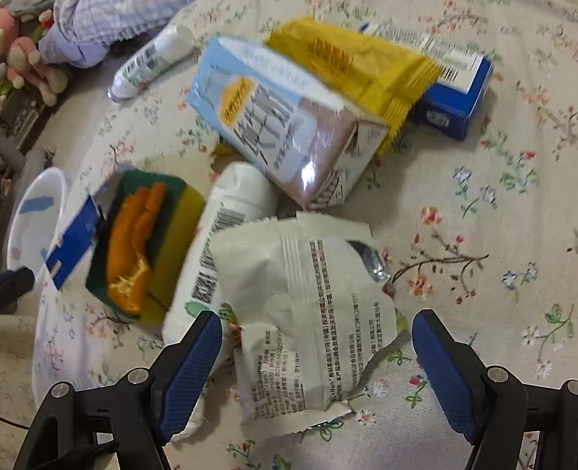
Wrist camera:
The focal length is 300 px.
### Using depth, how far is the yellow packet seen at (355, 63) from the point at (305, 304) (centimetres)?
approx. 12.4 centimetres

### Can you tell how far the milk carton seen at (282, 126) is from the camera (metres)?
approx. 0.129 metres

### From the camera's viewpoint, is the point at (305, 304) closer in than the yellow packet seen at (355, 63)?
yes

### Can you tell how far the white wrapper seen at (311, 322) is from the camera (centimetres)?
approx. 11.8 centimetres

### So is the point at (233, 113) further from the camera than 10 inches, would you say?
no

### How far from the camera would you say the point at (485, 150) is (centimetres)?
approx. 13.8 centimetres

